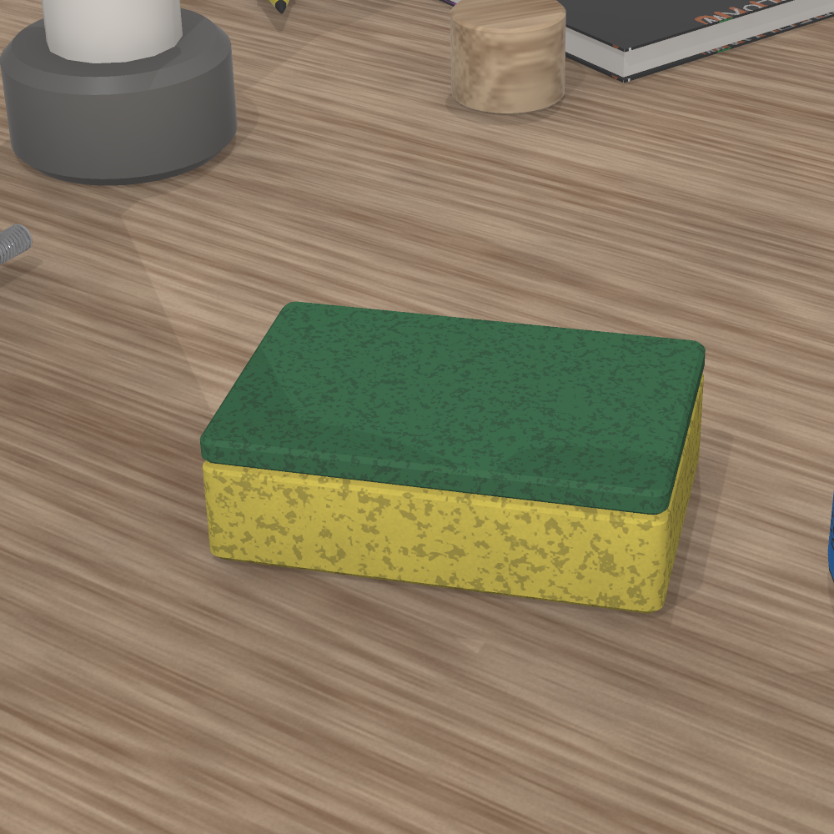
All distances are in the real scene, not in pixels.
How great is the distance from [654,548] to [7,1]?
17.21 inches

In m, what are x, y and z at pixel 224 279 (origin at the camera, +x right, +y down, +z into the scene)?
(-0.053, -0.038, 0.560)

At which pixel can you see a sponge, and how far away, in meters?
(459,454), 0.421 meters

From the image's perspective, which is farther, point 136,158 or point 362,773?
point 136,158

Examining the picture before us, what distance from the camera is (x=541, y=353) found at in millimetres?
457

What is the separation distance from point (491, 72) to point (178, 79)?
105 mm

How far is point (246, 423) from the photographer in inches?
17.07

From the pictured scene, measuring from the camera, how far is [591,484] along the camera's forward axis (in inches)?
16.16

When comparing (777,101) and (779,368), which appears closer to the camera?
(779,368)

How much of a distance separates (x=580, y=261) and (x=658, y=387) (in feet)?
0.418

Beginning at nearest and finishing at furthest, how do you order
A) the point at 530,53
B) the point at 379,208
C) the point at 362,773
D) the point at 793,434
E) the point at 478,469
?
the point at 362,773, the point at 478,469, the point at 793,434, the point at 379,208, the point at 530,53

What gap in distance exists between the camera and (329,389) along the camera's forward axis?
445mm

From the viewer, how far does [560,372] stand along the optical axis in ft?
1.473

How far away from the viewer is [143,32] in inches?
23.80

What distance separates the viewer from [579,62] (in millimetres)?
691

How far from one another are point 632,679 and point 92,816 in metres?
0.110

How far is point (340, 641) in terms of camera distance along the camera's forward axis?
420mm

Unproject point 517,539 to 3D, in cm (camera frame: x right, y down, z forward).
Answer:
(2.1, 2.5, 42.1)
